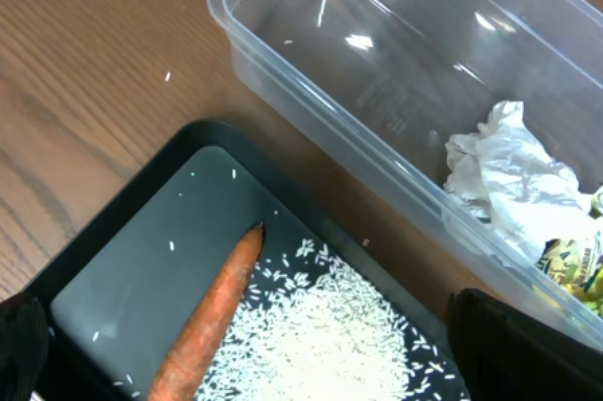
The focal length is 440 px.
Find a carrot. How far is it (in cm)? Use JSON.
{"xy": [188, 360], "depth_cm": 26.2}
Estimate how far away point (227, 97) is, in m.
0.312
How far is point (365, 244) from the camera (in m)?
0.301
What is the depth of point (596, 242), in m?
0.271
